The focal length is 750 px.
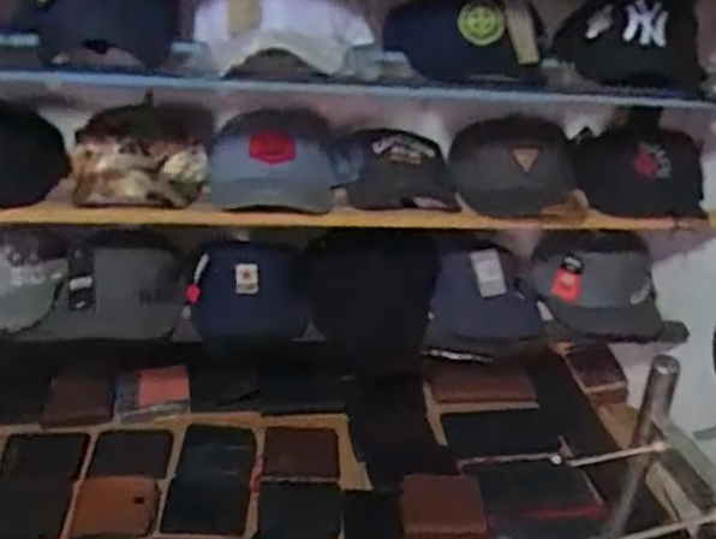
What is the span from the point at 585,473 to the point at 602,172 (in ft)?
1.573

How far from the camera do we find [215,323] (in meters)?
1.144

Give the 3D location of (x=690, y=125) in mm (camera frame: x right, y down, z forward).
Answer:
(518, -224, 1176)

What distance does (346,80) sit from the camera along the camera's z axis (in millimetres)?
876

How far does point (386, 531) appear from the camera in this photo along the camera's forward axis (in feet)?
3.533

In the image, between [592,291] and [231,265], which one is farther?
[592,291]

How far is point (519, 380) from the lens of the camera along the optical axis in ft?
4.556

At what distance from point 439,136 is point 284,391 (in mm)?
528

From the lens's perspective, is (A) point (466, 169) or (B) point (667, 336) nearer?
(A) point (466, 169)

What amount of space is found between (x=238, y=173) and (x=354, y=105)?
25.0 cm

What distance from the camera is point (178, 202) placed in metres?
0.989

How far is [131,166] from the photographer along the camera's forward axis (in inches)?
40.48

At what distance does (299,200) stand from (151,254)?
26.5cm

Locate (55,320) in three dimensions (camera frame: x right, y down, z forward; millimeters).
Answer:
(-434, 73, 1084)

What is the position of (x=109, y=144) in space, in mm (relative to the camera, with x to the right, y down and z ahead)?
(-346, -173, 1052)

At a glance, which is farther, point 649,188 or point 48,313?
point 649,188

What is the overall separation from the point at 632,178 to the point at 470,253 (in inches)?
12.09

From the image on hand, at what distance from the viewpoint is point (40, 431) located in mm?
1191

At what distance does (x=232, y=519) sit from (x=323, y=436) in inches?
8.01

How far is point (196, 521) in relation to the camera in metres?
1.072

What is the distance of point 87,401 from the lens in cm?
121.3
